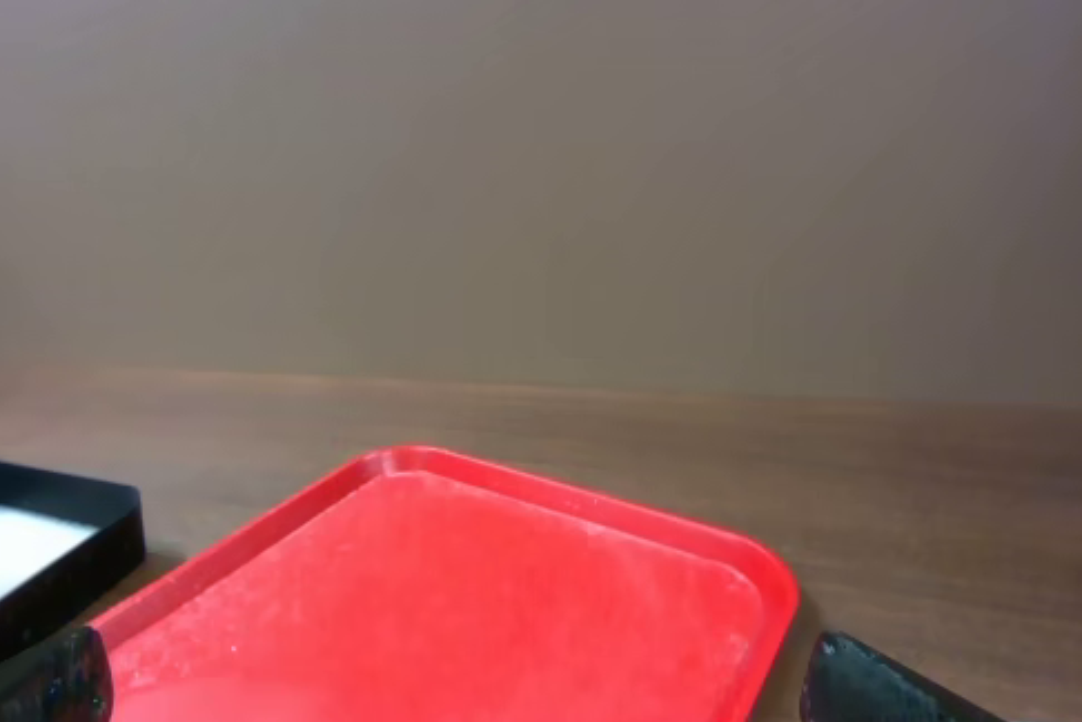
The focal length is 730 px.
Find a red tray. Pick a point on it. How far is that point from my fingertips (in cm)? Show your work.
Where the fingertips would meet: pixel (455, 663), depth ≈ 9.5 cm
Red tray: pixel (470, 633), depth ≈ 36.5 cm
Ahead = object depth − fingertip depth = 36.5 − 9.5 = 27.0 cm
Right of the fingertips ≈ 0.7 cm
Down from the fingertips ≈ 8.4 cm
Straight-line distance = √(ahead² + right² + down²) = √(27.0² + 0.7² + 8.4²) = 28.3 cm
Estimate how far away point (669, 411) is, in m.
0.581
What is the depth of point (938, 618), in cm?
35.0
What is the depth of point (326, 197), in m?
0.644
